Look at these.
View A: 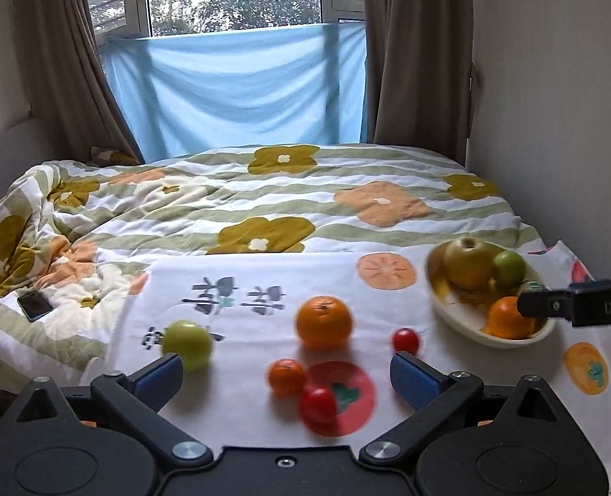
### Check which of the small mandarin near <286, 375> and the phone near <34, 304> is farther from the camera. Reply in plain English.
The farther one is the phone.

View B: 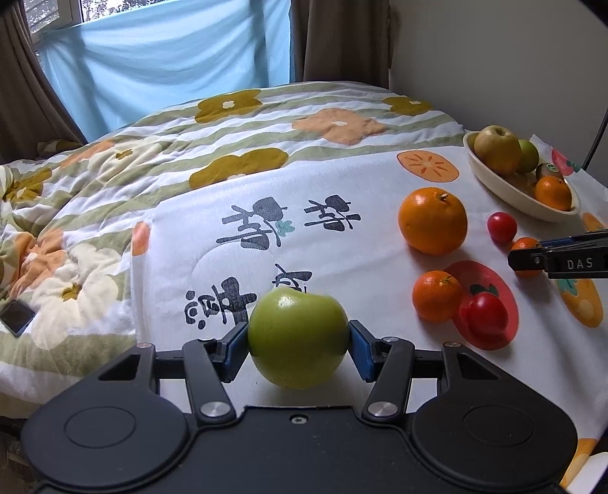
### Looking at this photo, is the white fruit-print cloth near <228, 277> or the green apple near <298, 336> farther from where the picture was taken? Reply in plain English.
I think the white fruit-print cloth.

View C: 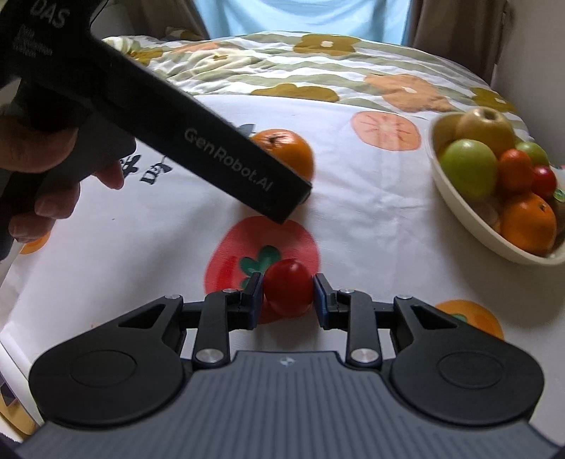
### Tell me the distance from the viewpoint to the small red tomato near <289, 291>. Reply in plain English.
It's roughly 12.8 centimeters from the lens.

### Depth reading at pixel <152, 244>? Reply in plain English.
Roughly 19.5 centimeters.

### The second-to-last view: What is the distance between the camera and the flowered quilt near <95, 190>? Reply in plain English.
Maybe 67.2 centimeters.

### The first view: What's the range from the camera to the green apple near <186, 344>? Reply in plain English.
Somewhere near 29.7 centimeters.

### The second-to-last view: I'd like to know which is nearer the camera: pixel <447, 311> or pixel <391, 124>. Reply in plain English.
pixel <447, 311>

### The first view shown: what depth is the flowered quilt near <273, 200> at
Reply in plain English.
It's roughly 101.5 centimeters from the lens.

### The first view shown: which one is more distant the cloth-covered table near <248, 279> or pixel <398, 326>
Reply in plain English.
Probably the cloth-covered table near <248, 279>.

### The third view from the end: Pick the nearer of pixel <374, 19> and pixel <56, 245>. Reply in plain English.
The closer one is pixel <56, 245>.

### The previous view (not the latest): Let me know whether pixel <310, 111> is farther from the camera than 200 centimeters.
Nope.

